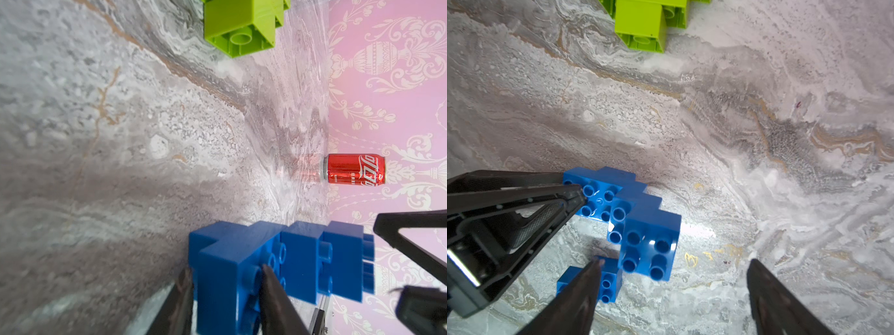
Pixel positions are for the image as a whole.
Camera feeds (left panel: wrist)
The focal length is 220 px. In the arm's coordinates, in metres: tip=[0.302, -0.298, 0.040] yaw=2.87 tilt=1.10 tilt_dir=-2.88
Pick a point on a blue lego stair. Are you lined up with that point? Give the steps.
Blue lego stair: at (302, 258)
Where the gripper would land, going straight down: (227, 276)
Gap right in the image ≈ 0.035 m
Gap up in the image ≈ -0.001 m
Image right, in the arm's axes = (cos(yaw), sin(yaw)) = (cos(2.87), sin(2.87)) = (-0.963, 0.268)
Image up, in the arm's axes = (-sin(yaw), cos(yaw)) = (-0.268, -0.963)
Move = gap right × image right + gap up × image up = 0.035 × (-0.963, 0.268) + (-0.001) × (-0.268, -0.963) = (-0.033, 0.010) m
New position = tip + move = (0.302, -0.298) + (-0.033, 0.010) = (0.269, -0.288) m
Distance to move = √((-0.033)² + 0.010²) = 0.034 m
Lined up (within 0.02 m)? 0.034 ≥ 0.02, so no
